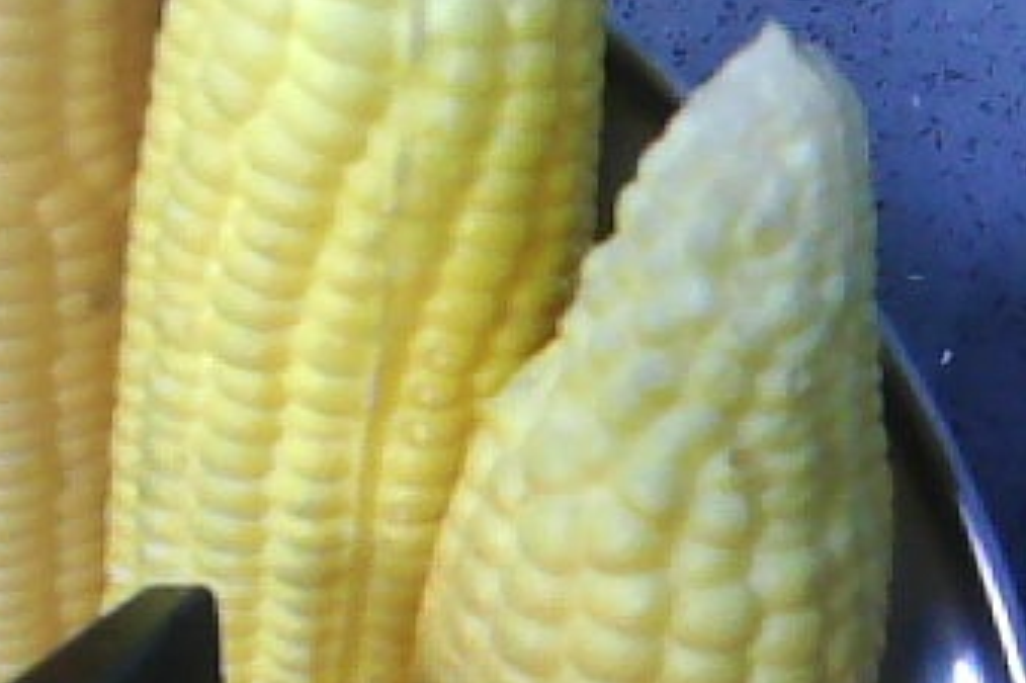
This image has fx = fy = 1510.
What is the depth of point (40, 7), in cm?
13.9
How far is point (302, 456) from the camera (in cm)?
13.6
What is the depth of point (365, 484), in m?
0.139
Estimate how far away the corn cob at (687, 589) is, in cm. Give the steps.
True size ≈ 3.9 cm
Opposite edges: (440, 542), (878, 626)
Size in pixels = √((878 - 440)² + (626 - 542)²) = 446 px
Depth = focal length × true size / size in pixels = 1510 × 3.9 / 446 = 13.2 cm
